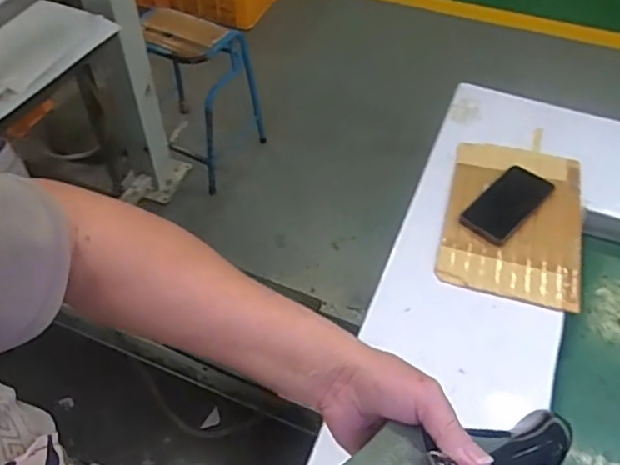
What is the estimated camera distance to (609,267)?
935 mm

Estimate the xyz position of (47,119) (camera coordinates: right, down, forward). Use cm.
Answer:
(-117.5, -50.7, 250.7)

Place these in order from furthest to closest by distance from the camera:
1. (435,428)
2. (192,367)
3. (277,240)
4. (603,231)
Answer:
(277,240)
(192,367)
(603,231)
(435,428)

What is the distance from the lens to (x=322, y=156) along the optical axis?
2.150 meters

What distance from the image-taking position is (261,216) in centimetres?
210.0

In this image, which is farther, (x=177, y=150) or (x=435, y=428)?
(x=177, y=150)

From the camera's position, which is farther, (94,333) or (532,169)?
(94,333)

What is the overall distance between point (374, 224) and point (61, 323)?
1.059 m

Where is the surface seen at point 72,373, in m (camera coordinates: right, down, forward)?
(-0.620, 0.369, 1.462)

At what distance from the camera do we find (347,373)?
16.73 inches

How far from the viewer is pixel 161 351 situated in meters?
1.491

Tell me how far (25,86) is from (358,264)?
45.09 inches

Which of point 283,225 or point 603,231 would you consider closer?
point 603,231

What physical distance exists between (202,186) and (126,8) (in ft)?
2.740

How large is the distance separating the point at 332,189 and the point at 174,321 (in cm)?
171.2

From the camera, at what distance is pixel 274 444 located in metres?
1.472

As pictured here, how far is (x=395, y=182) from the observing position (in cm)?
205.1

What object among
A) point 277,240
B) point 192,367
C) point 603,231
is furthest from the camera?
point 277,240

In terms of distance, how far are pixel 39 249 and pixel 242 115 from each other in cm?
189.0

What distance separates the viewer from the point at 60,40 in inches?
54.20

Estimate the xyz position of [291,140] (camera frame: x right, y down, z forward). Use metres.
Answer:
(-0.074, -0.358, 2.237)

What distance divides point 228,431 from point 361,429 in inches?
47.85

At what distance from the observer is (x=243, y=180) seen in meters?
2.156
